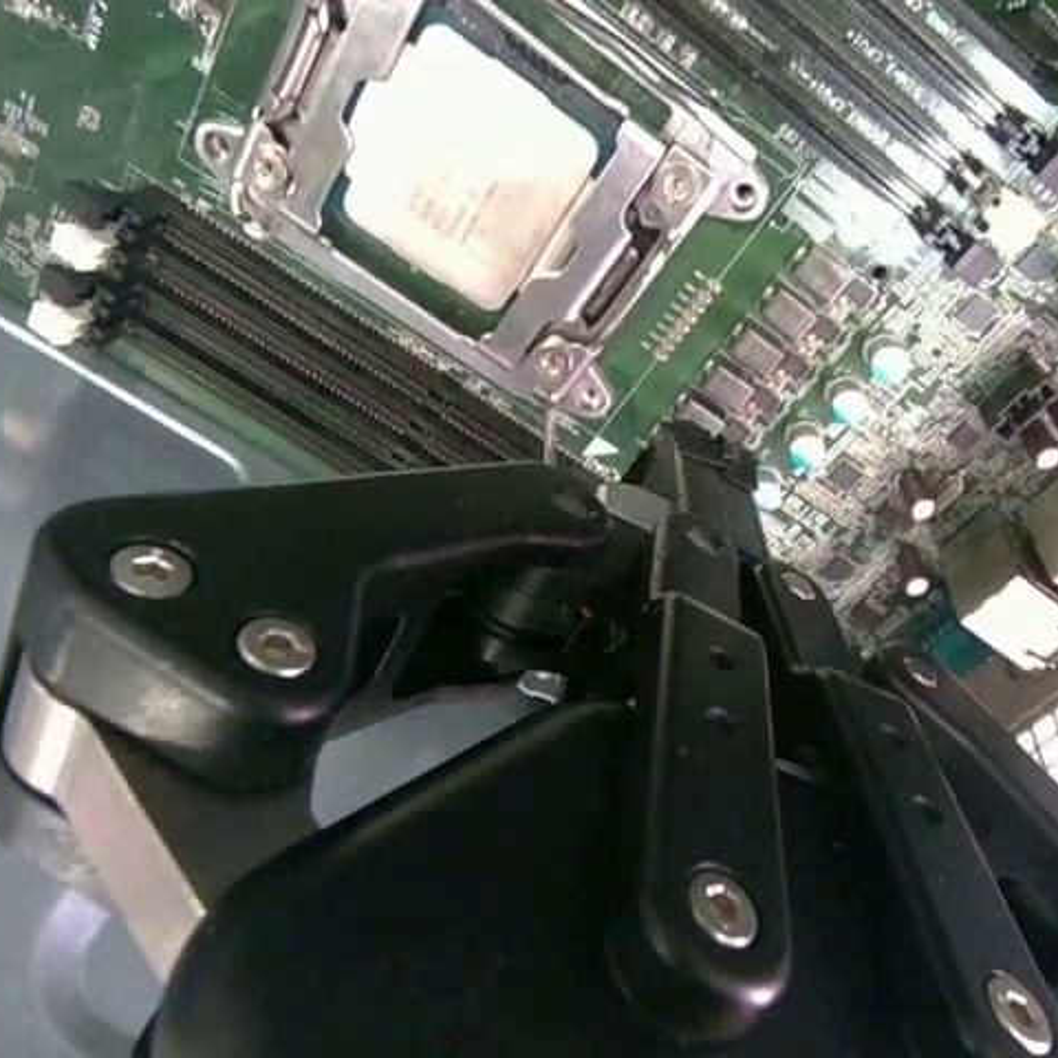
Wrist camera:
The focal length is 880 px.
How wide is the cpu from the gripper's point of view in cm?
Answer: 4.3 cm
What's the camera depth reading for the lowered cover in cm?
Answer: Approximately 17.1 cm.
Could you work out the distance between the cpu at pixel x=470, y=166 and the lowered cover at pixel x=325, y=146 in cm?
Answer: Just about 3.0 cm.
